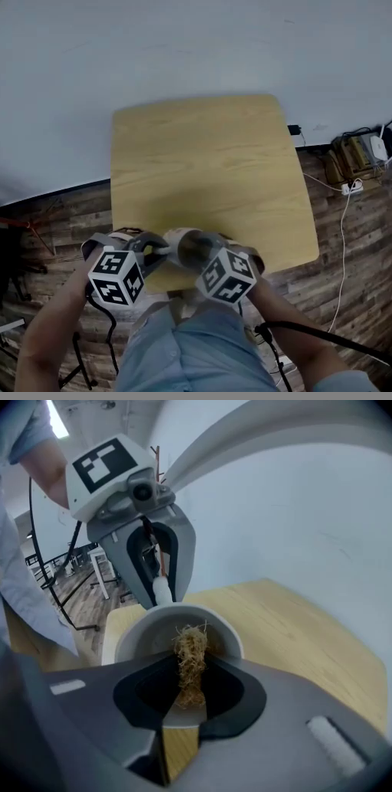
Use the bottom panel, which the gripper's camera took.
Which one is less deep in the scene, the tan fibre scrubber at x=189, y=656 or the point at x=289, y=638?

That would be the tan fibre scrubber at x=189, y=656.

Which one is less deep in the scene, the point at x=97, y=561 or the point at x=245, y=540?

That would be the point at x=245, y=540.

Which one is less deep in the scene, the point at x=286, y=617 or the point at x=93, y=593?

That would be the point at x=286, y=617.

Which one is less deep in the scene, the point at x=247, y=607 or the point at x=97, y=528?

That would be the point at x=97, y=528.

Could you tell me how far apart the tan fibre scrubber at x=189, y=656 and the point at x=247, y=607 really are?

They're about 252 millimetres apart.

